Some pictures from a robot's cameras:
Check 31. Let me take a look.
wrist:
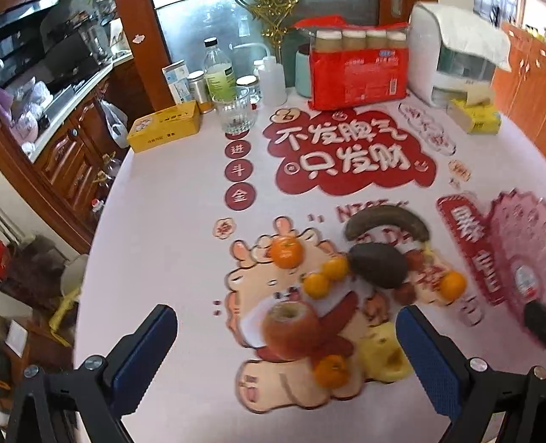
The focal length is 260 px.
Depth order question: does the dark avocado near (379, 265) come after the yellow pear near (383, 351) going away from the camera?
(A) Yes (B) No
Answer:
A
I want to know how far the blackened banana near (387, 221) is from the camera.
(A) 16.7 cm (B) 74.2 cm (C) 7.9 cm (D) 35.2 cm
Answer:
D
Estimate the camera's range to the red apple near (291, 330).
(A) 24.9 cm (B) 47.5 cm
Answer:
A
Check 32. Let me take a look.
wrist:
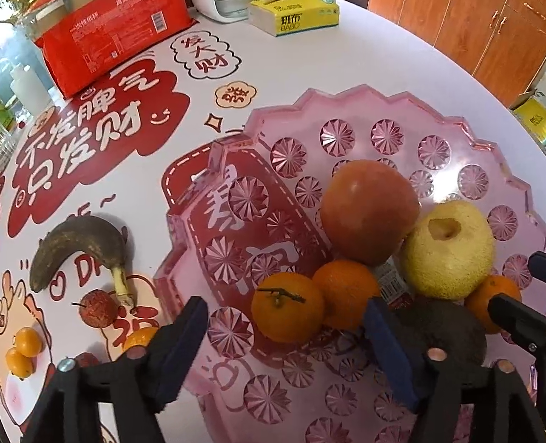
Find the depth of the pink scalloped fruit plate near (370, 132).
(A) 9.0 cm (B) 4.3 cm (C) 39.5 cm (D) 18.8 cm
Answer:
D
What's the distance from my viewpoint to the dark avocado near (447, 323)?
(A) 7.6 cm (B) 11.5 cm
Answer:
B
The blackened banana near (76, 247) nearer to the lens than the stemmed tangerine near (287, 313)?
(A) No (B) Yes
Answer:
A
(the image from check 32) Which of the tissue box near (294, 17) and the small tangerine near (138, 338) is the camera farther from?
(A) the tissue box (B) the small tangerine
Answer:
A
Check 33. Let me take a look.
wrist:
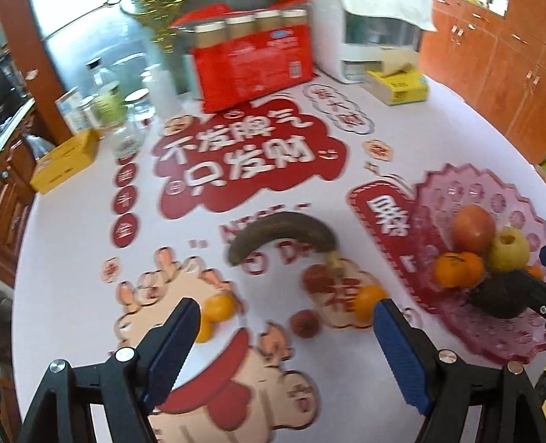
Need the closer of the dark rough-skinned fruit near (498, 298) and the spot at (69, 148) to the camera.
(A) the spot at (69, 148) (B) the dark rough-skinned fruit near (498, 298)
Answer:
B
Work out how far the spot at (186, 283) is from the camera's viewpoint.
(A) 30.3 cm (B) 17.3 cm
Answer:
A
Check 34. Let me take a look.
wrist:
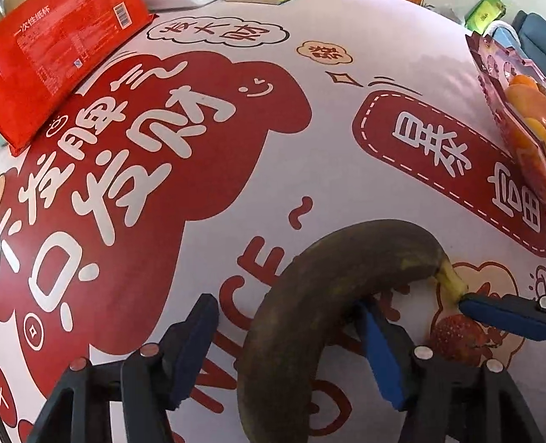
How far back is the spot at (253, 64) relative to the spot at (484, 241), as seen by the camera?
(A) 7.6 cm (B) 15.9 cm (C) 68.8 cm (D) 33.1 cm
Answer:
A
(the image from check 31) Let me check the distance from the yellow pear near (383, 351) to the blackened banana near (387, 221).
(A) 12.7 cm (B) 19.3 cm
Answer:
B
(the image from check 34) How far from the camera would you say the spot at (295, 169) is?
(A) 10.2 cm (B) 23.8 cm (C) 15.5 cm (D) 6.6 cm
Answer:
C
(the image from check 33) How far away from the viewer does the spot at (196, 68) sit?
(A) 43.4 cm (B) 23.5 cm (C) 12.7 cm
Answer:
A
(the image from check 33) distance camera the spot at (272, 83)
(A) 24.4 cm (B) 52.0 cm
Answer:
B
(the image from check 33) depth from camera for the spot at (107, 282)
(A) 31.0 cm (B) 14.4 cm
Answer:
A
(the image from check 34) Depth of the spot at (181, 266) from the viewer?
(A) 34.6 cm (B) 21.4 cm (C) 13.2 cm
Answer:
C
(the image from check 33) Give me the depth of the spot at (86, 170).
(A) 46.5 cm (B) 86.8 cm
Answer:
A
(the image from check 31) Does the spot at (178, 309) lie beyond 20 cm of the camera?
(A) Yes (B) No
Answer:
A
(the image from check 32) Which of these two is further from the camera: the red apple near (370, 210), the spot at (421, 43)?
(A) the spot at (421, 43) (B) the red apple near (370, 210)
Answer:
A
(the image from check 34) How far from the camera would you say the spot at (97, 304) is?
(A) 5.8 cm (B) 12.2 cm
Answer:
B
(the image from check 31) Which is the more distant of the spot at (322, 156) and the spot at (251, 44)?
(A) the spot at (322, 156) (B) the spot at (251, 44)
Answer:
B
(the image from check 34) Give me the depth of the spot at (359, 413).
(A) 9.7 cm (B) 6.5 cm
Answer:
A
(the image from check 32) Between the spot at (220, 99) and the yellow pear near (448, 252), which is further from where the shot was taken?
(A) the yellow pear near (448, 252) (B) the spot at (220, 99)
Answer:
B
